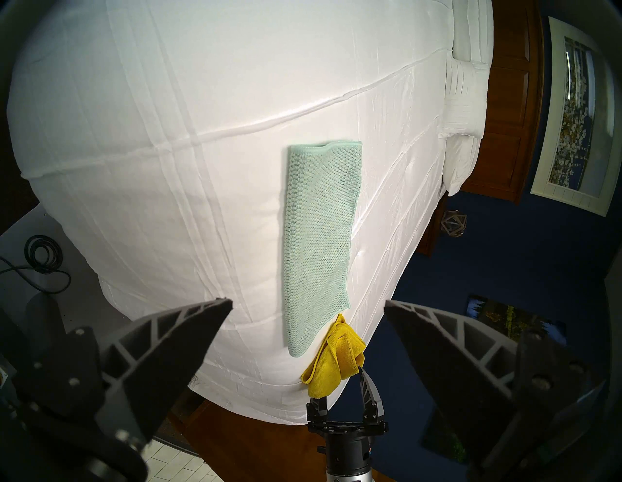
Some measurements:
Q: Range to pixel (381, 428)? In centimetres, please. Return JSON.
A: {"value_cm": 32.5}
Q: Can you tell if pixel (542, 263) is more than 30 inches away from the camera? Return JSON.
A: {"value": true}
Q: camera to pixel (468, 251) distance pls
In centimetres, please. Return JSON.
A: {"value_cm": 207.8}
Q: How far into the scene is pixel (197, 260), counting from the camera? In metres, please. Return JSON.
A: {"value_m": 0.209}
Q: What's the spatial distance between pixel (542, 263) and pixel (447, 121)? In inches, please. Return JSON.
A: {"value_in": 70.4}
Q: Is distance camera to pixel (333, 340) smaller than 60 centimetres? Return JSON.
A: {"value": true}
